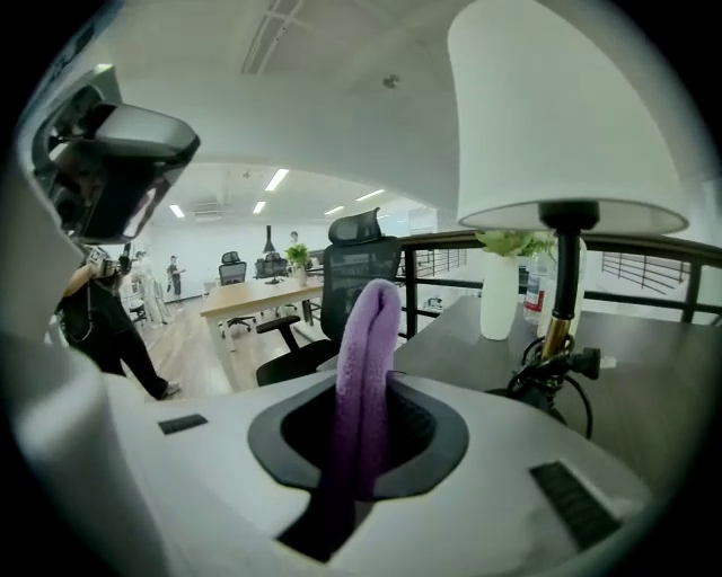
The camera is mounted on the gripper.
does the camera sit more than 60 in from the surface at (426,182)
Yes.
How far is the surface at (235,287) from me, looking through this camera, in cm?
129.7 cm.
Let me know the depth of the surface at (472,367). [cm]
23.2 cm.
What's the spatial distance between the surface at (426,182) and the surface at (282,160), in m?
3.110 m.
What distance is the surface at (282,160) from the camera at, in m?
1.626 m.
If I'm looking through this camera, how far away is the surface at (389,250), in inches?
27.3 in.
